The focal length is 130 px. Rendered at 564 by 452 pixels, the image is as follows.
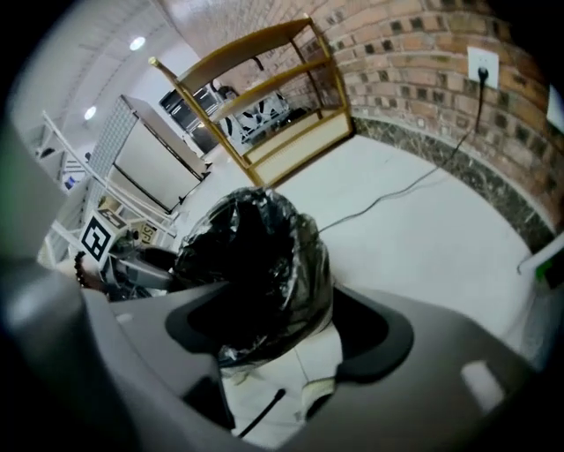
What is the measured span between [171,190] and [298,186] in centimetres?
215.0

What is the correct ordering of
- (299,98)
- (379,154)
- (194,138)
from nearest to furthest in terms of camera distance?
(379,154) → (299,98) → (194,138)

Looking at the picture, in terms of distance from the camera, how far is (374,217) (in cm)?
38.7

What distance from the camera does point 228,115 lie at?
1.928 feet

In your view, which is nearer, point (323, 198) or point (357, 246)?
point (357, 246)

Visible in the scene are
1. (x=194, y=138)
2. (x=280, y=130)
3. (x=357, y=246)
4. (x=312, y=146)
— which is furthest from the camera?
(x=194, y=138)

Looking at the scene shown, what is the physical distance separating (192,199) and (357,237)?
6.238ft

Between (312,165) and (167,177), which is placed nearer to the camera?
(312,165)

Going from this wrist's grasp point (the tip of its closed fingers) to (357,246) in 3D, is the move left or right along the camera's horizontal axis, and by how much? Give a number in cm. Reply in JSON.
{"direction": "right", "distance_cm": 22.8}

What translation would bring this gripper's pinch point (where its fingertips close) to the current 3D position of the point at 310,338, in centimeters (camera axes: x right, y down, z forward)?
(7.8, 25.6, 17.5)

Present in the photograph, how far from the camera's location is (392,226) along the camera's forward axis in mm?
341

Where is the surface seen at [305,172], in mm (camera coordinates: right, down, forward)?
(117, -264, 691)

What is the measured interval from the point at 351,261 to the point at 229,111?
30.59 inches

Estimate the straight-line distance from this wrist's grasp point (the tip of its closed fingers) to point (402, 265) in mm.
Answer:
369

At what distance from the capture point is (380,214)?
381mm

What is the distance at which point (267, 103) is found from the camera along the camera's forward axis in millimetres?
1077

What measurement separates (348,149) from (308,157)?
0.745 feet

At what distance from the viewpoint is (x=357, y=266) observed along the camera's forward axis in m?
0.339

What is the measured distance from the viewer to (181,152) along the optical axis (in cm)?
154.8

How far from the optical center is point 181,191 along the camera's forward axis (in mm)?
1784

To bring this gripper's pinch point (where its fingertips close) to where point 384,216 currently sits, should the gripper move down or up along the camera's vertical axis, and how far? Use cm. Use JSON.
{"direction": "up", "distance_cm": 6.8}

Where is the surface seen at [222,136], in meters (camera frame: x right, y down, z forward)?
(-0.275, -0.382, 0.510)

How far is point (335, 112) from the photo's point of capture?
54.9 centimetres

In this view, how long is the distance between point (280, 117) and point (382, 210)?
1.370 metres

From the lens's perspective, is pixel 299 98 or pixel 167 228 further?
pixel 167 228

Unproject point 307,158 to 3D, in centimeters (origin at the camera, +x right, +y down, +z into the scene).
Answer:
(13.0, -33.8, 67.0)

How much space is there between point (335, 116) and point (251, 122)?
3.121ft
